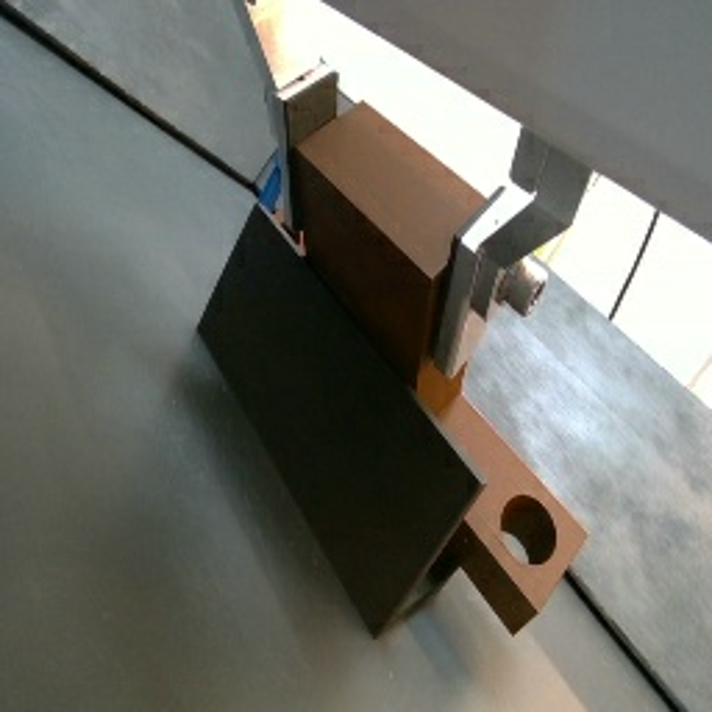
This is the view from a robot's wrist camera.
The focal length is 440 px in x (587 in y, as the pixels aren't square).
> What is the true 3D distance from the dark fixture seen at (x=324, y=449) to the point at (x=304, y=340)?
3.0 cm
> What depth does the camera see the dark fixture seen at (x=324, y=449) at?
14.6 cm
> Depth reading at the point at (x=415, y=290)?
11.4 cm
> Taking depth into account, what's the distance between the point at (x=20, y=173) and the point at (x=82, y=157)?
6.4 cm
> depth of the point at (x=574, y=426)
36.1 cm
